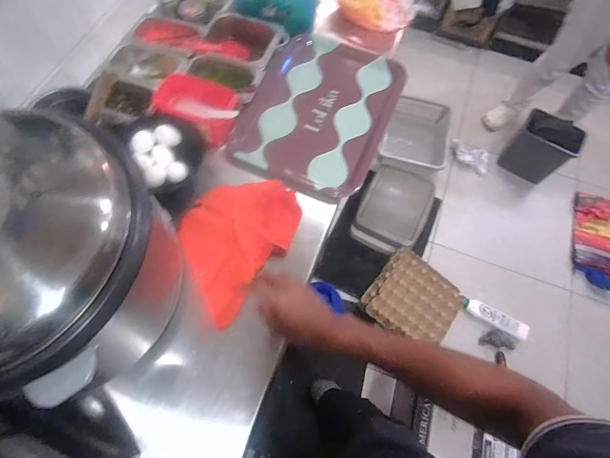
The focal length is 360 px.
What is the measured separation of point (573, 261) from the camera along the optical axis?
153.7cm

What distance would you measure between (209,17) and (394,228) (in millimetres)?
1017

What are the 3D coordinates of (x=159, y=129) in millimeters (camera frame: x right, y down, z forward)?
(-298, -203, 728)

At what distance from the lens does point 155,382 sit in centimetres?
64.2

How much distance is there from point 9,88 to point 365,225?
3.960 feet

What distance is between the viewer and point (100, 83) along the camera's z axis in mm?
621

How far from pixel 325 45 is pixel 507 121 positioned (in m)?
1.260

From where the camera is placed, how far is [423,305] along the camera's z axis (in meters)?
1.327

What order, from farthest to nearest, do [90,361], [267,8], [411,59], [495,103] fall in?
[411,59], [495,103], [267,8], [90,361]

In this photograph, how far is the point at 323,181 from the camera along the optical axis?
751 mm

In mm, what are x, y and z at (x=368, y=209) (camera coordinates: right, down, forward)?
(268, -81, 1529)

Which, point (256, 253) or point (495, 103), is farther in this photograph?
point (495, 103)

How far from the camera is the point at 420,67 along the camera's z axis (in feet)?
6.943

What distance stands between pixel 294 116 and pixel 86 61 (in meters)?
0.459

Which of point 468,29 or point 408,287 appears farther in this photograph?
point 468,29

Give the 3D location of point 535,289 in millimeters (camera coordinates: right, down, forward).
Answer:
(985, 258, 1543)

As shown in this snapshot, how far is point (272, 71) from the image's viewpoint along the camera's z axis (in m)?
0.880

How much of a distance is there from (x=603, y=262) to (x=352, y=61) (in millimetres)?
1419

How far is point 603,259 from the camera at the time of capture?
1.533m

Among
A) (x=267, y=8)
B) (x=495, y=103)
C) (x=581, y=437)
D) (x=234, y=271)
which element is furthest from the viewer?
(x=495, y=103)

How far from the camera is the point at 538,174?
1652 millimetres

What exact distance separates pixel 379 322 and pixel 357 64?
872 mm

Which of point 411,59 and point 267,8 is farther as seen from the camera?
point 411,59
